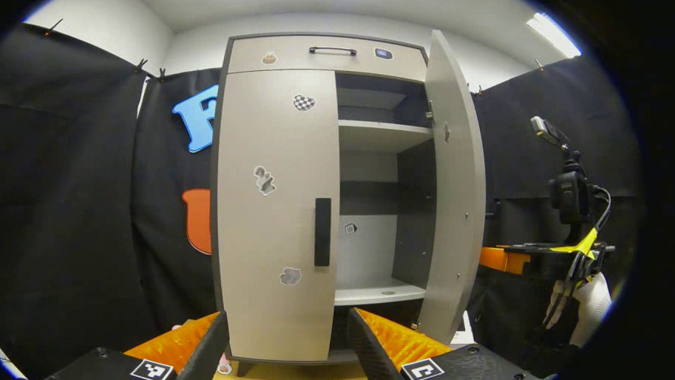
Relative to the camera, the shelves @ (381, 131) sits at a depth of 52.8cm.
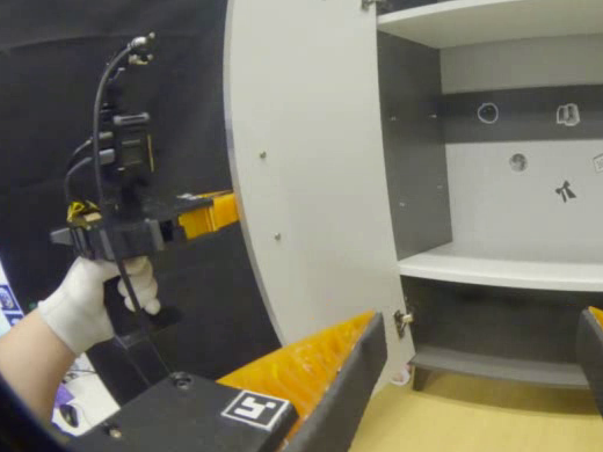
Relative to the camera, the cabinet @ (544, 11) sits at a depth of 33.8cm.
